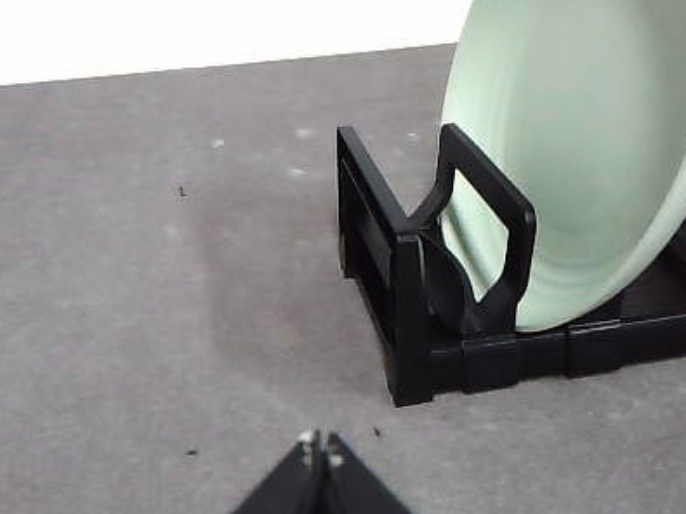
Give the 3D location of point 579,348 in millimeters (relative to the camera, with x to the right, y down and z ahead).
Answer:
(97, 38, 326)

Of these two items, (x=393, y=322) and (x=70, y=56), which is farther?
(x=70, y=56)

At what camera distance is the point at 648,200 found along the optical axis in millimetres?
291

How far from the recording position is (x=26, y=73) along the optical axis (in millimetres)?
721

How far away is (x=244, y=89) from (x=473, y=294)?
0.40m

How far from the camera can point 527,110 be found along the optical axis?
0.40m

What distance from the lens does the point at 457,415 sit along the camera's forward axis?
1.035 feet

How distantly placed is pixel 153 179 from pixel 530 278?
288 mm

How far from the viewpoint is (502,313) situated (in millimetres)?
322

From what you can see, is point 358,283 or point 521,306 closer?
point 521,306

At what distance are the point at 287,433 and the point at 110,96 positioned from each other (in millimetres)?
461

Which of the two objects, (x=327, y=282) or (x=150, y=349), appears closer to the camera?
(x=150, y=349)

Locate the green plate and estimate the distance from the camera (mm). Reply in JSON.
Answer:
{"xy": [603, 92], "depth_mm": 339}

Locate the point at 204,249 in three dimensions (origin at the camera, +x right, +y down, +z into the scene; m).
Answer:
(-0.078, -0.004, 0.441)

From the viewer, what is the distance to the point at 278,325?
374mm

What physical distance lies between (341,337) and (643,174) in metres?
0.15

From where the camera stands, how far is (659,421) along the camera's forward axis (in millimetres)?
309

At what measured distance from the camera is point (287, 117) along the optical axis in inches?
24.49
